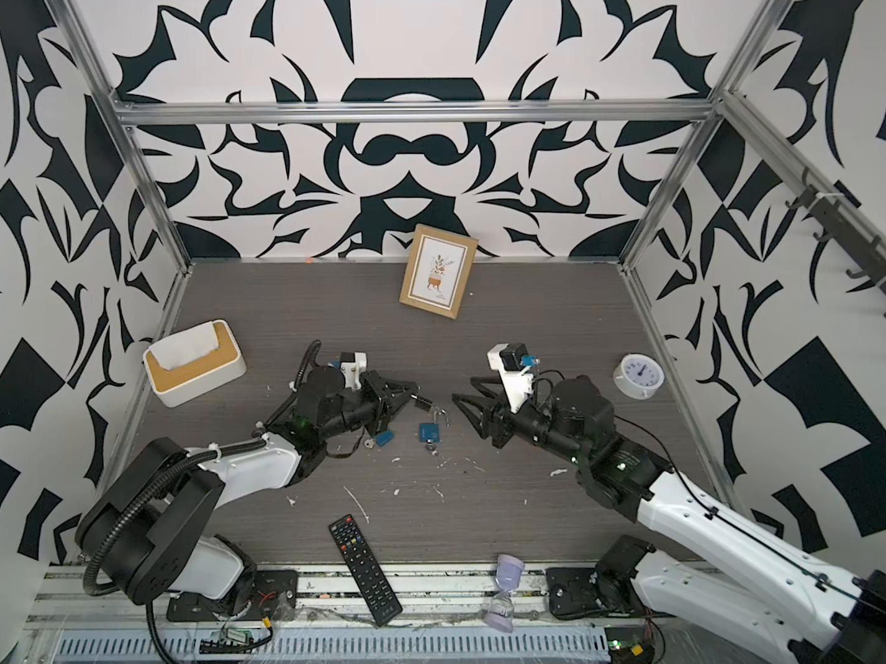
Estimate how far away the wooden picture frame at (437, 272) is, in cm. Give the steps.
Actual span ≈ 19.8 cm
Opposite edges: (427, 313), (447, 230)
Span in pixels = sqrt((447 - 427)^2 + (313 - 230)^2) = 85 px
Focal length ≈ 470 px
Depth = focal length * actual span / span in pixels = 470 * 19.8 / 85 = 109.5 cm
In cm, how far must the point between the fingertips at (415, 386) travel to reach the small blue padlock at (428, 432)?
15.0
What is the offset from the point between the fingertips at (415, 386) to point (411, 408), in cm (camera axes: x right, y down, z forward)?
0.1, 6.5, 13.7
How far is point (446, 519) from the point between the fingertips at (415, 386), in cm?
24.5
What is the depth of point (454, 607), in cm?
74.7
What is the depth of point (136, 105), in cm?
94.5
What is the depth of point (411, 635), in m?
0.72
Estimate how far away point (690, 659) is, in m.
0.71
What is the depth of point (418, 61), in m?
0.90
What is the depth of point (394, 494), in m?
0.86
